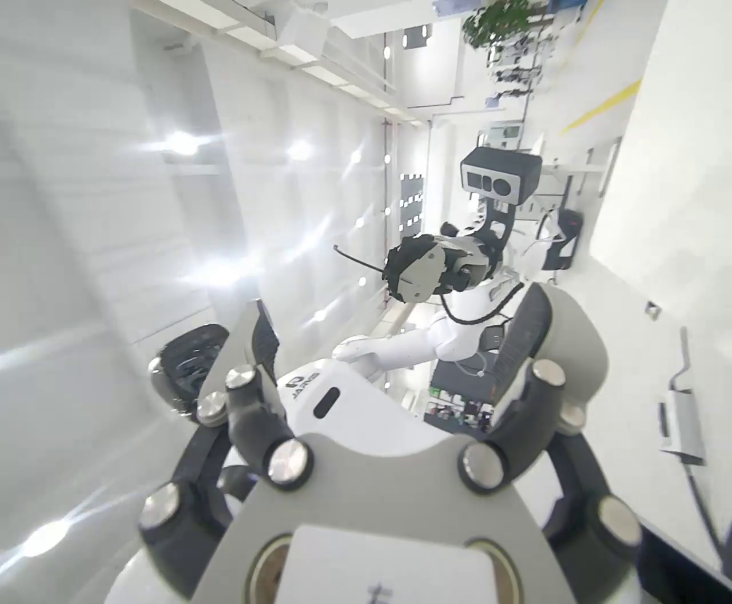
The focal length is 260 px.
Question: What's the camera's distance to the spot at pixel x=596, y=95? Tell me briefly.
Answer: 2.70 m or so.

Question: Depth to the spot at pixel x=295, y=64, please. Tell me briefly.
Answer: I'd estimate 3.70 m.

Question: What's the camera depth reading for the spot at pixel x=572, y=395? Tell me briefly.
Answer: 0.08 m from the camera.

Question: Tell me which of the spot at pixel x=199, y=320 and the spot at pixel x=676, y=80 is more distant from the lens. Tell me briefly.
Answer: The spot at pixel x=199, y=320, it's more distant.

Question: distance from camera to the spot at pixel x=365, y=254? Tell me briefly.
Answer: It's about 6.57 m away.

Question: How far off is the spot at pixel x=210, y=27 from whoever took this picture? Tell me briefly.
Answer: 2.62 m or so.

